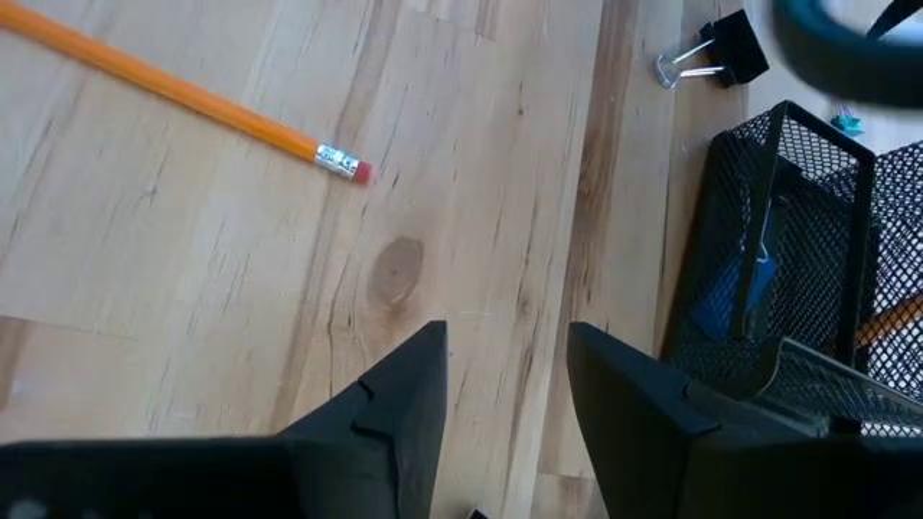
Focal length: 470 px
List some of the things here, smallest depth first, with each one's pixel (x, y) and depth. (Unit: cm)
- orange pencil: [326, 160], 16.2 cm
- blue binder clip: [711, 313], 19.3 cm
- black mesh desk organizer: [801, 281], 21.5 cm
- orange pencil: [877, 330], 22.3 cm
- black binder clip: [736, 55], 22.8 cm

